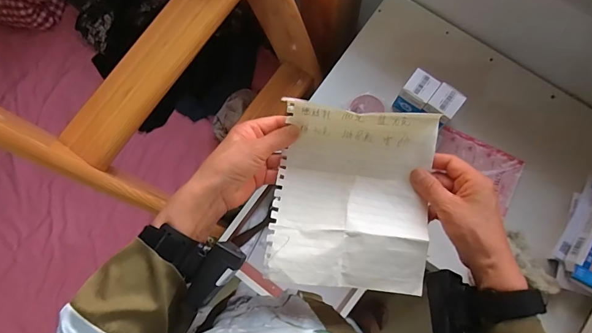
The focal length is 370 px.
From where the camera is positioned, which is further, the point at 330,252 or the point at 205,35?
the point at 205,35

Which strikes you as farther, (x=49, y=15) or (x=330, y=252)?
(x=49, y=15)

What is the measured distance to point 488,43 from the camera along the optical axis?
677mm

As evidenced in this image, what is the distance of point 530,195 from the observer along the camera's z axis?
2.133ft

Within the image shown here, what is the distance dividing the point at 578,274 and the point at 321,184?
0.45m

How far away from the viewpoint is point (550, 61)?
634mm

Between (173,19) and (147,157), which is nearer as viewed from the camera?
(173,19)

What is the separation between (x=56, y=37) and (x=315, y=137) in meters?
0.94

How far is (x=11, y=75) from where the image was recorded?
3.248 ft

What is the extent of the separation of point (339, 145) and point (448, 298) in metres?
0.19

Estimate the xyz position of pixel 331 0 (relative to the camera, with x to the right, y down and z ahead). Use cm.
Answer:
(6.5, -30.2, 68.1)

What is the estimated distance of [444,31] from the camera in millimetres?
692

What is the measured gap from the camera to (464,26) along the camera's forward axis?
2.241 ft

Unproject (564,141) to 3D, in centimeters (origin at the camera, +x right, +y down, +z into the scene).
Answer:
(50.1, -4.6, 68.0)

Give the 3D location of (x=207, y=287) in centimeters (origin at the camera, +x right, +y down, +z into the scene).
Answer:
(-8.7, 11.9, 35.9)

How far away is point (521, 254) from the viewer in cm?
58.1

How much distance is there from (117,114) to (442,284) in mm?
442

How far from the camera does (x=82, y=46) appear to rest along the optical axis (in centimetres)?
100.5

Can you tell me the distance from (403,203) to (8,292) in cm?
103.5

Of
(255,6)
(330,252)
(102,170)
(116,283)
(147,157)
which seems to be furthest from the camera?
(147,157)

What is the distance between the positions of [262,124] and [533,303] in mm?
317

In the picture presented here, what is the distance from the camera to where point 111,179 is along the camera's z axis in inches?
19.06

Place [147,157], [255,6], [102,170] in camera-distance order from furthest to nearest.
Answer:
[147,157], [255,6], [102,170]
